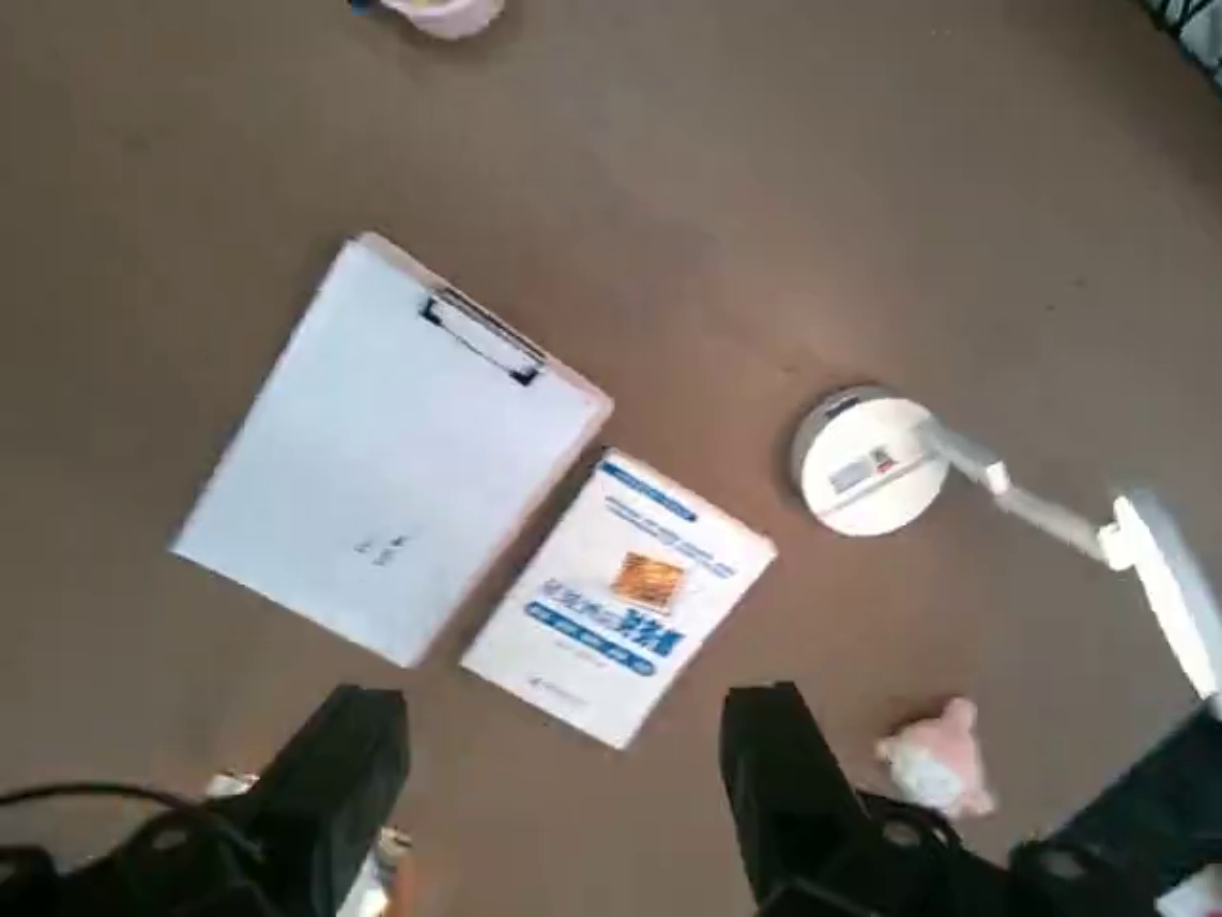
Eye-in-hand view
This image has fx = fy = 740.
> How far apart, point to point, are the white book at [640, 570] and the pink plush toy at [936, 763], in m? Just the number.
0.331
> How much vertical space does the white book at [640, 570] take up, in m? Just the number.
0.018
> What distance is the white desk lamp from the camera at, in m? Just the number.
0.576
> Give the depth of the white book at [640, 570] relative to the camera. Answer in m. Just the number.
0.623
